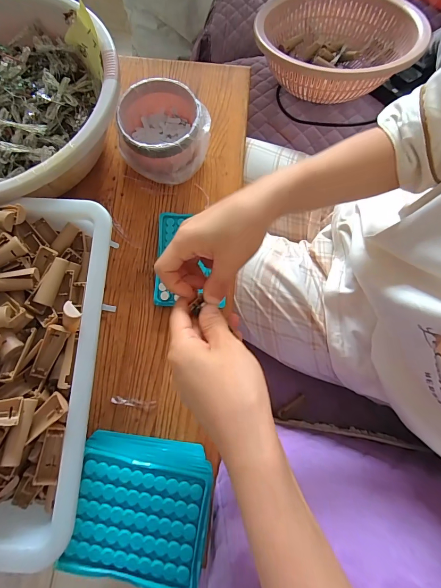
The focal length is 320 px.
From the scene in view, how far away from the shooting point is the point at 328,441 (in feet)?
1.644

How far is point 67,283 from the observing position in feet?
1.092

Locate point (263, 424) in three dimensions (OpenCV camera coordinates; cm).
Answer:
(2.2, 7.0, 21.3)

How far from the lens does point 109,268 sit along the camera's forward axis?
0.448m

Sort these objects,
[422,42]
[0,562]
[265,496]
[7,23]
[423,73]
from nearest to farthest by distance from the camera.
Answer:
[265,496]
[0,562]
[7,23]
[422,42]
[423,73]

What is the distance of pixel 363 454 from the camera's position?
485mm

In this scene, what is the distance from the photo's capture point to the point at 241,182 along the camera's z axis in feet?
1.565

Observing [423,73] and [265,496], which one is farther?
[423,73]

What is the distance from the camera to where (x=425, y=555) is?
0.325 meters

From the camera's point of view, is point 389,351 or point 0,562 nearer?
point 0,562

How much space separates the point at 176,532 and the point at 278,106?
2.083ft

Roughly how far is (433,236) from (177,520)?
0.345 meters

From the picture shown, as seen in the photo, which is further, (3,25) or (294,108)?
(294,108)

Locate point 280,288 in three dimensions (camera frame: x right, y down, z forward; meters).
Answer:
(0.078, -0.017, 0.459)

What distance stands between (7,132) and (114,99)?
0.160m

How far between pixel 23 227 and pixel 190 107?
11.38 inches

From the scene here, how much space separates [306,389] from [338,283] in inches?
7.30

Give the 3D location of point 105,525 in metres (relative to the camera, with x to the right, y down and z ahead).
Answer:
(-0.110, 0.201, 0.340)

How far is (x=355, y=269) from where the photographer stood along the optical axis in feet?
1.334

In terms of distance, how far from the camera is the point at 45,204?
1.061ft

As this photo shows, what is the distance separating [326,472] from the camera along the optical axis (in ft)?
1.379

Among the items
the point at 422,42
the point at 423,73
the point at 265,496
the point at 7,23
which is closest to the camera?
the point at 265,496

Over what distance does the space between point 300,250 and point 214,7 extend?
64.5 cm
